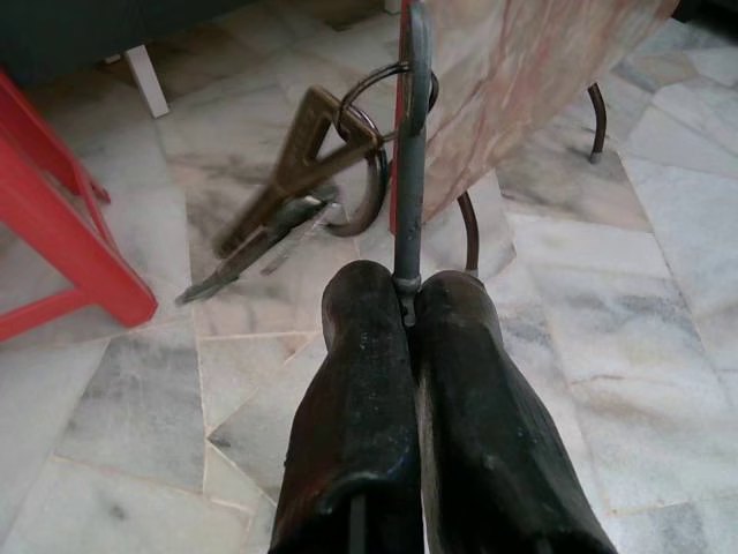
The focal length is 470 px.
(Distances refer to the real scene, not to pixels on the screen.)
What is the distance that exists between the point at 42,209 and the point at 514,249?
777 mm

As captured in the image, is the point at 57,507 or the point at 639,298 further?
the point at 639,298

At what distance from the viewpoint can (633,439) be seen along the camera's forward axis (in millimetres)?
746

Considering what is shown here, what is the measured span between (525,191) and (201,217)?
677mm

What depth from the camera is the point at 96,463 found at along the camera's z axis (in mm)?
680

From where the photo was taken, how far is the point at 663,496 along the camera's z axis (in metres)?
0.702

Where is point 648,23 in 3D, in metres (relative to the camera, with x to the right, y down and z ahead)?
(0.531, -0.484, 0.890)

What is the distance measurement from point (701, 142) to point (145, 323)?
1.305m

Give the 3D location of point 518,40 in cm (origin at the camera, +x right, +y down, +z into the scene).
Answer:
(16.9, -27.1, 53.5)

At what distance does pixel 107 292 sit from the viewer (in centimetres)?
71.9

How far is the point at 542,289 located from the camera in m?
0.885

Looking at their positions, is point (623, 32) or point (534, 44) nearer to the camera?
point (534, 44)

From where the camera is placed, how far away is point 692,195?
103.4 cm

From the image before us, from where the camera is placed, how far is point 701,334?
33.53 inches

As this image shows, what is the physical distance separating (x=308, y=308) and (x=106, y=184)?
0.501 meters

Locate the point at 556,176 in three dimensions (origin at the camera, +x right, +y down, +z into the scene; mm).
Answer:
(413, -224, 1043)

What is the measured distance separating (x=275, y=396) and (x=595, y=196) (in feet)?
2.584

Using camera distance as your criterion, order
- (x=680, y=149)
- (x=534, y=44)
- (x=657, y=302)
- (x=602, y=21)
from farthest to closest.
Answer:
(x=680, y=149) → (x=657, y=302) → (x=602, y=21) → (x=534, y=44)

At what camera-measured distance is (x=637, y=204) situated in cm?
101.1

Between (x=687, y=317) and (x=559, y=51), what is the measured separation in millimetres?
558

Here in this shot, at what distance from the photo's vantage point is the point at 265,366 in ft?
2.535

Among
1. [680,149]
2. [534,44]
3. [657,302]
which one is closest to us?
[534,44]

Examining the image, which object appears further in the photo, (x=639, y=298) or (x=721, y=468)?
(x=639, y=298)
